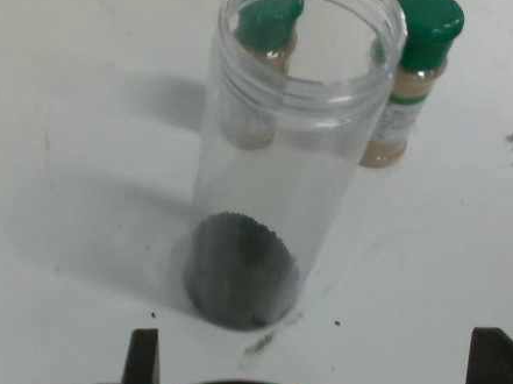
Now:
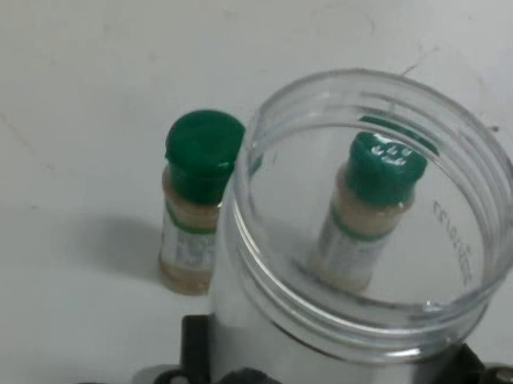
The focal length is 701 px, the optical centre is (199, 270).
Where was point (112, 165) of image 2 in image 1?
[180, 38]
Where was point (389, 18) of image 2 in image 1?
out of view
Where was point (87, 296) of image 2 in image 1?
[148, 141]
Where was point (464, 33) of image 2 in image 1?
out of view
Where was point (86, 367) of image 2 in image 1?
[141, 196]
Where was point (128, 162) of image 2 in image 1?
[194, 36]
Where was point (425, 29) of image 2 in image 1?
out of view
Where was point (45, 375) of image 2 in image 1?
[107, 198]
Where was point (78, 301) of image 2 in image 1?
[139, 145]
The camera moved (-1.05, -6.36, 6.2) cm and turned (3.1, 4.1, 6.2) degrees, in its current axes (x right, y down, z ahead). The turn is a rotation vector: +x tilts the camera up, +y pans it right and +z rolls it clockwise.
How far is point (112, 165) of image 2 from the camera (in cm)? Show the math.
Same point in image 1: (180, 38)
Lens distortion: small
Without the rotation = (180, 38) rotated by (-3.1, -4.1, -6.2) degrees = (108, 84)
Disparity in y = 84 − 165 = -81 px
Pixels from centre = 84 − 270 = -186 px
Depth = (focal length × move down − pixels from centre × move ahead) / disparity = (701 × (-6.36) − (-186) × 6.2) / (-81) = (-4458.36 − (-1153.2)) / (-81) = -3305.16 / (-81) = 40.8 cm
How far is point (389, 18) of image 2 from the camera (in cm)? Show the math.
Same point in image 1: out of view, so can't triangulate
Depth by eye ≈ 50.7 cm
